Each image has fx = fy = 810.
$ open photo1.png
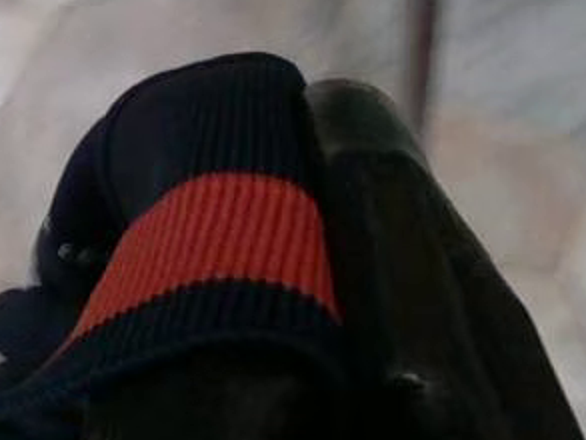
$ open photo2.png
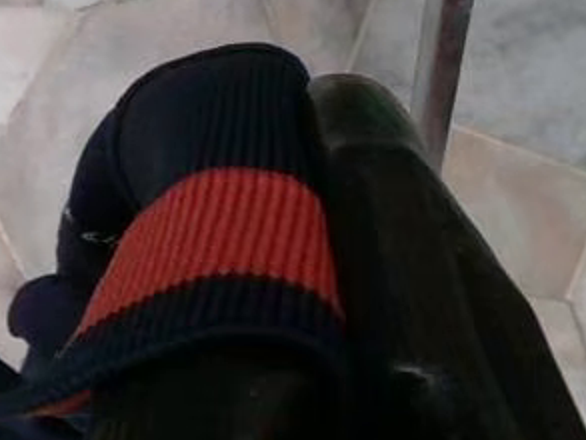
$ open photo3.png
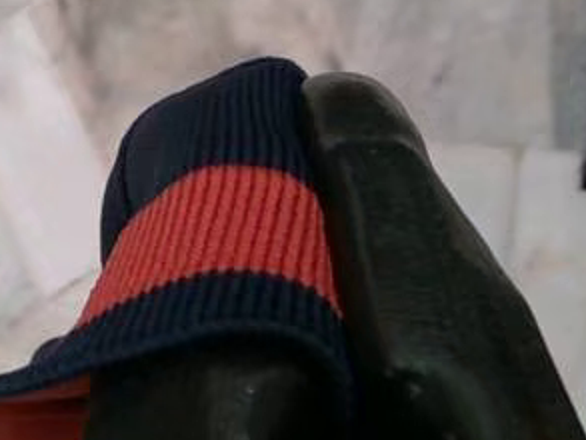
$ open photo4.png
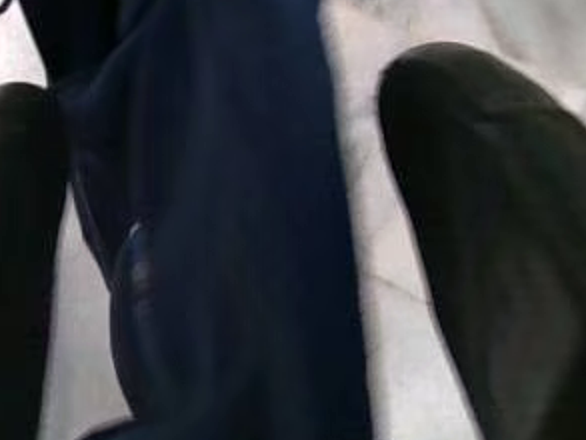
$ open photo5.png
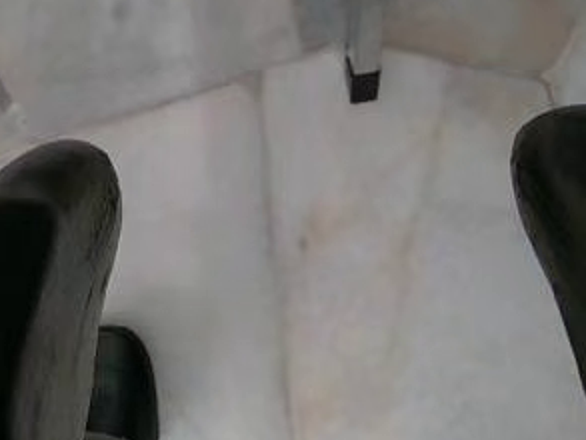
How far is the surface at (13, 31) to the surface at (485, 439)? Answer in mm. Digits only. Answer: 498
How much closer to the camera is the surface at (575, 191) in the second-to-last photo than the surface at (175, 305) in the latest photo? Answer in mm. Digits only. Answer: 575
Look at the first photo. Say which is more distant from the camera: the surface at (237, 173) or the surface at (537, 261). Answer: surface at (537, 261)
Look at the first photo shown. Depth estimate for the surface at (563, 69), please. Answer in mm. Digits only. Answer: 803
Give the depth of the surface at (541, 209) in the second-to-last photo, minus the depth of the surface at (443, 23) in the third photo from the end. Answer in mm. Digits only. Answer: -935
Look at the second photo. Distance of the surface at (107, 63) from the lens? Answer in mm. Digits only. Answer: 711
